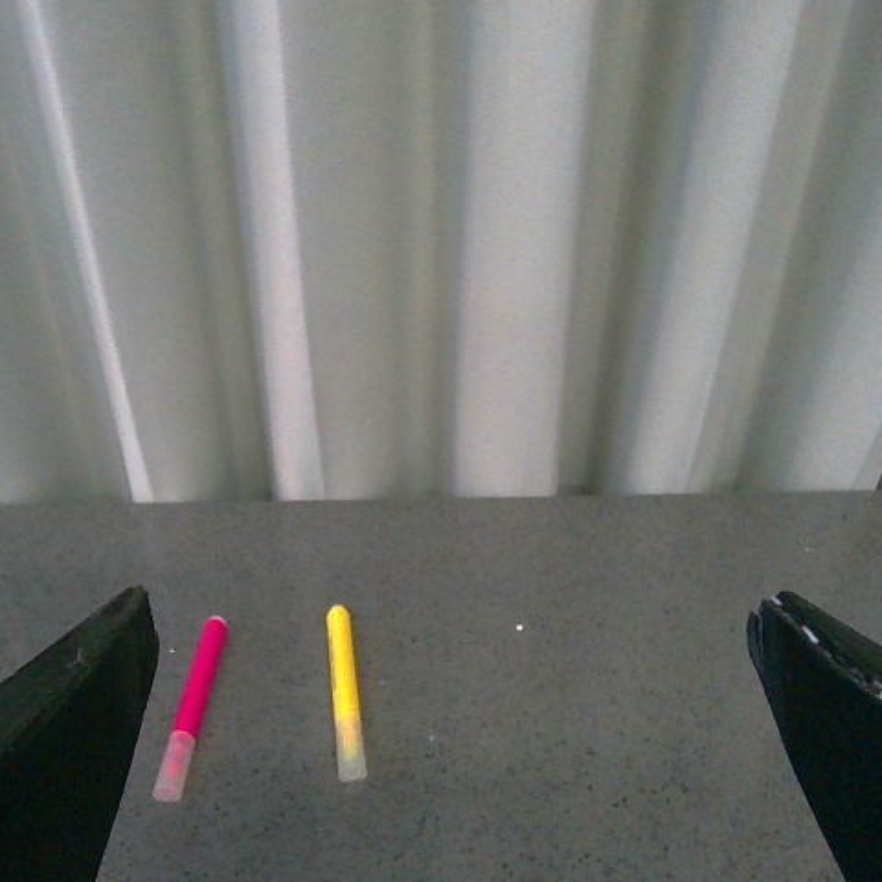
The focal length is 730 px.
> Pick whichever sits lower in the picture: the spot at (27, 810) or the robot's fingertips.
The spot at (27, 810)
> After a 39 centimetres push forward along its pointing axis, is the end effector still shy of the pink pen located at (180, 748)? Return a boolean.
False
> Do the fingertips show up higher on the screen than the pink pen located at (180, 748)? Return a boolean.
True
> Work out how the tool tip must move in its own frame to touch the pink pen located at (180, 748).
Left: 12.4 centimetres, down: 28.7 centimetres, forward: 19.9 centimetres
